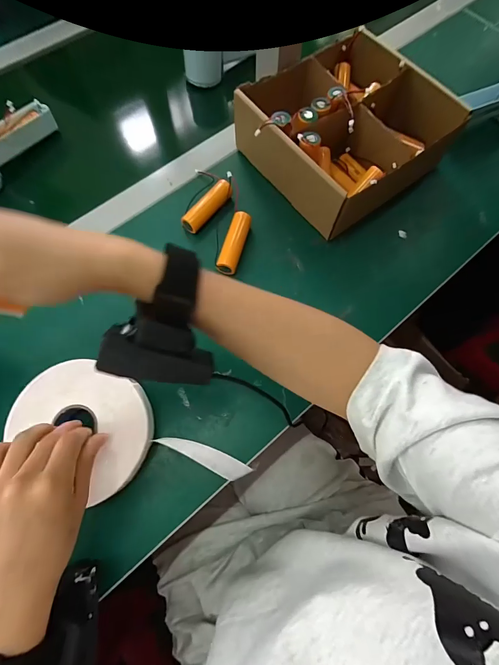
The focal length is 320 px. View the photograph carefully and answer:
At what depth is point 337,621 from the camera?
0.186 metres

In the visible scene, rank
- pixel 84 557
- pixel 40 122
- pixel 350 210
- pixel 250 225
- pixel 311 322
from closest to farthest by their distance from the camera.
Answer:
pixel 311 322
pixel 84 557
pixel 350 210
pixel 250 225
pixel 40 122

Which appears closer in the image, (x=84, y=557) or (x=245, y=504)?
(x=84, y=557)

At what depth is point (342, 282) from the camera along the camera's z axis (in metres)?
0.367

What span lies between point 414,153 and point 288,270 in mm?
176

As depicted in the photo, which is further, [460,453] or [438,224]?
[438,224]

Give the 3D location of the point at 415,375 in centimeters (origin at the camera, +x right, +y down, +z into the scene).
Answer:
(11.4, 3.0, 22.2)

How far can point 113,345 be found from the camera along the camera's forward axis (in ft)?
0.623

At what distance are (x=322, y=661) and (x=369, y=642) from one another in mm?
34

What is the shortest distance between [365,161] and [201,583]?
0.524 meters

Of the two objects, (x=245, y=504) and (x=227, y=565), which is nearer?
(x=227, y=565)

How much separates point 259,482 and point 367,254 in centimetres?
33.4

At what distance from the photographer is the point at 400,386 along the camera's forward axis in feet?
0.695

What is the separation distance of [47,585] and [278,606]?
17.1cm

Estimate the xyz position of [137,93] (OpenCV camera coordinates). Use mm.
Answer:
(-220, -471, 639)

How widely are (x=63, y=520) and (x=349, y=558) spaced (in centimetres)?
20.4

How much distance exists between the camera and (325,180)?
1.051 feet

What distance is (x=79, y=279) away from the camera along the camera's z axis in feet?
0.599

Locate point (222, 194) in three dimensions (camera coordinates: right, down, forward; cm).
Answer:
(-3.0, -15.8, 37.0)

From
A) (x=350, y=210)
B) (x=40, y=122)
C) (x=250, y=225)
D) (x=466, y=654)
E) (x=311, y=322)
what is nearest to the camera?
(x=466, y=654)

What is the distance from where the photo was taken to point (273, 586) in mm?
285

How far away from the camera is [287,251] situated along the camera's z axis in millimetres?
374

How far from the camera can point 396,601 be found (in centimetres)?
16.9
